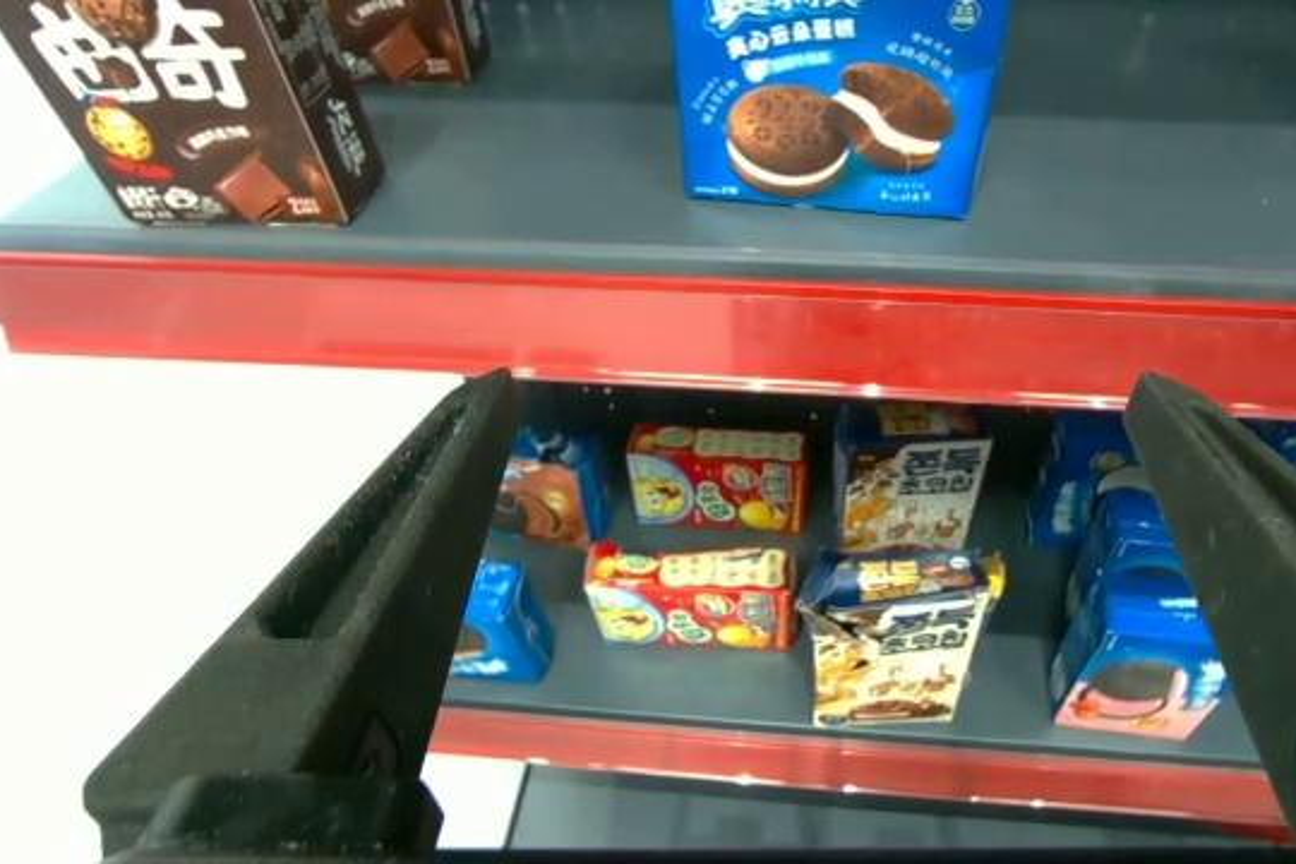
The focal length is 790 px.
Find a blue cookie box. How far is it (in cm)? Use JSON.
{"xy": [939, 37], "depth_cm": 25.0}
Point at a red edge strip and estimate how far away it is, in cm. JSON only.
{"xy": [1222, 795], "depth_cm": 56.0}
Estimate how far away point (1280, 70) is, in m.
0.380
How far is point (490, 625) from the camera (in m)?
0.551
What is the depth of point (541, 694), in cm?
59.1
